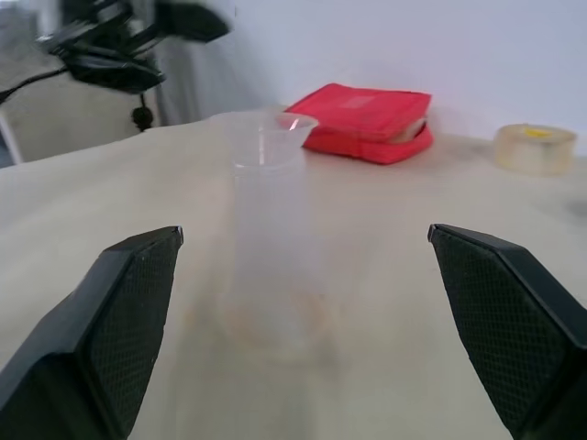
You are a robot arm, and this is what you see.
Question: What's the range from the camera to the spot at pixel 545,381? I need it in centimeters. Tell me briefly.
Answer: The estimated depth of the spot at pixel 545,381 from the camera is 6.0cm.

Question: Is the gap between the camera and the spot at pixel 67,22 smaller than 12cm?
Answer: No.

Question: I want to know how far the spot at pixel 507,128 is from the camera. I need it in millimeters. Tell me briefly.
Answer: The distance from the camera to the spot at pixel 507,128 is 583mm.

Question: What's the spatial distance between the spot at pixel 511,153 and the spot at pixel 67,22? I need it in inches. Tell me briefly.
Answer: distance from the spot at pixel 511,153 to the spot at pixel 67,22 is roughly 22.8in

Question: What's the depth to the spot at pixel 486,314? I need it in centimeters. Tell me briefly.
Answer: From the viewpoint of this photo, the spot at pixel 486,314 is 7.4cm away.

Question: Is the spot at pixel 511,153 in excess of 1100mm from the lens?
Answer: No.

